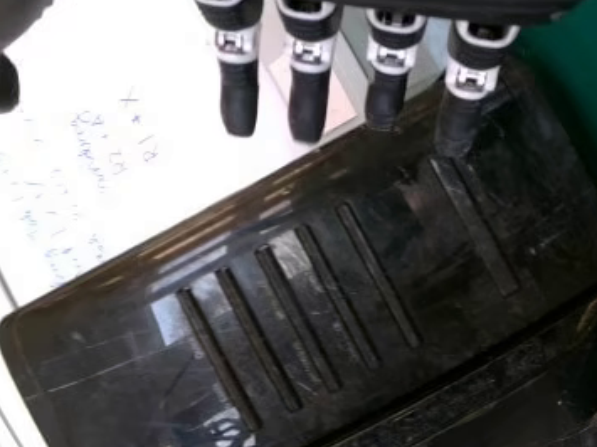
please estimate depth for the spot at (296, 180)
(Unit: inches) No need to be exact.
Roughly 10 in.
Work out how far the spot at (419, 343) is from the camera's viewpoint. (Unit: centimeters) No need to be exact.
24 cm from the camera.
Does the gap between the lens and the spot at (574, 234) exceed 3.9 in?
yes
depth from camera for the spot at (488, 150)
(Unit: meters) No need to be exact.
The depth is 0.24 m.
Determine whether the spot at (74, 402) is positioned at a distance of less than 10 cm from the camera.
no
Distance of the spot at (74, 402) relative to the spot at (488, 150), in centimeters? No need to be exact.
20 cm
